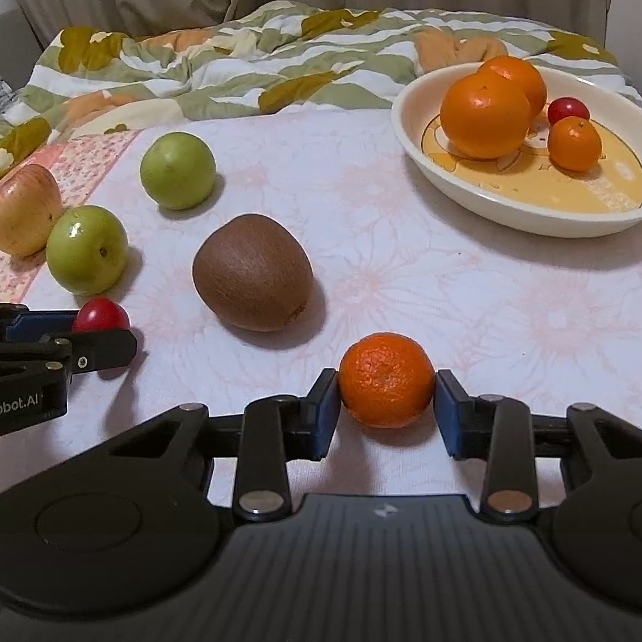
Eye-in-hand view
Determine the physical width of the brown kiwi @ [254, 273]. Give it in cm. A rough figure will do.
Approx. 5cm.

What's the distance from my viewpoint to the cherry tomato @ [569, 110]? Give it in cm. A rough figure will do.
Approx. 27cm.

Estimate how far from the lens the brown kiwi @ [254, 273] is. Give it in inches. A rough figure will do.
Approx. 7in.

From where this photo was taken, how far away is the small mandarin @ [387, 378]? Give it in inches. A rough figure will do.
Approx. 5in.

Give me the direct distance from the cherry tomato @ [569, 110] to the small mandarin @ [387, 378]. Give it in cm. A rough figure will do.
Approx. 24cm.

